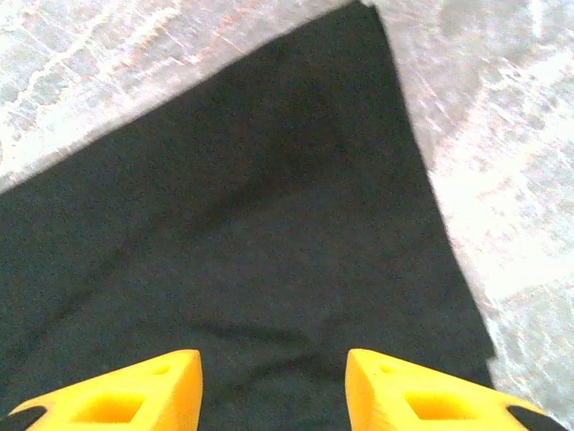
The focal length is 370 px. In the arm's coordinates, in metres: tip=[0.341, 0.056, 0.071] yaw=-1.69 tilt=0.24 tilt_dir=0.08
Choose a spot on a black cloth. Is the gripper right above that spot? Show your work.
Black cloth: at (254, 225)
Going straight down, the gripper lands at: (280, 286)
Error right in the image ≈ -0.009 m
Error up in the image ≈ 0.024 m
Image right, in the arm's axes = (cos(yaw), sin(yaw)) = (cos(-1.69), sin(-1.69)) = (-0.119, -0.993)
Image up, in the arm's axes = (-sin(yaw), cos(yaw)) = (0.993, -0.119)
Move = error right · image right + error up · image up = -0.009 · (-0.119, -0.993) + 0.024 · (0.993, -0.119) = (0.025, 0.006) m
New position = tip + move = (0.341, 0.056) + (0.025, 0.006) = (0.366, 0.062) m
Distance to move = √(0.025² + 0.006²) = 0.026 m
Lined up (within 0.02 m)? 0.026 ≥ 0.02, so no
